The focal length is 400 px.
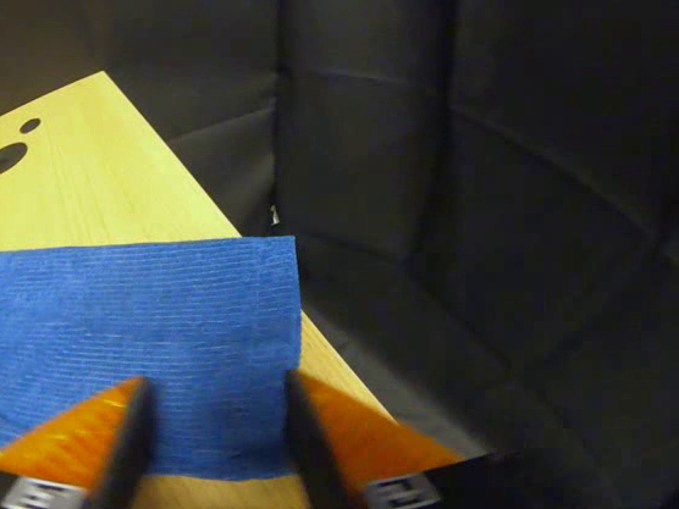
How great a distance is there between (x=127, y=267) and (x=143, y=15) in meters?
0.411

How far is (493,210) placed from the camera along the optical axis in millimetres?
502

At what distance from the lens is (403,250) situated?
67.5cm

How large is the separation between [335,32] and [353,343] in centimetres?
71.4

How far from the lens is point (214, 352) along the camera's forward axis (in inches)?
6.10

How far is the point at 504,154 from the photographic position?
1.459 ft

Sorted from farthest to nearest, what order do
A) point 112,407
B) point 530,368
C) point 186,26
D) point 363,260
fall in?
point 363,260 > point 530,368 > point 186,26 > point 112,407

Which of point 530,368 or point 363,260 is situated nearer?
point 530,368

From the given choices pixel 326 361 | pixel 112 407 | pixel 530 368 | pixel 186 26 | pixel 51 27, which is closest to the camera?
pixel 112 407

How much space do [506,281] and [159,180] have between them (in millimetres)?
489

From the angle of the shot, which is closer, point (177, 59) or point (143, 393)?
point (143, 393)

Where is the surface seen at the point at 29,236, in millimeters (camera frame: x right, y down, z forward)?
(-202, -12, 200)

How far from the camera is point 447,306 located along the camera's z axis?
2.162 ft

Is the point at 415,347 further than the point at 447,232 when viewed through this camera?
Yes

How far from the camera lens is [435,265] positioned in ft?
2.072

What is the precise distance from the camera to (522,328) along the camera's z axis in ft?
1.823

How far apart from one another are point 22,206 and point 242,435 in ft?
0.815

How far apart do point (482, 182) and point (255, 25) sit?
0.402 meters

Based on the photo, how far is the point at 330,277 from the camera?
32.91 inches

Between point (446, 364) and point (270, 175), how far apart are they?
540mm

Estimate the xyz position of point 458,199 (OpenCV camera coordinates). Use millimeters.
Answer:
(172, -83, 535)

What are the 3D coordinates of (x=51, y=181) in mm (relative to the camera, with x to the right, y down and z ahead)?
(-220, -65, 239)

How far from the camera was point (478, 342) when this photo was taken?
64.0 centimetres
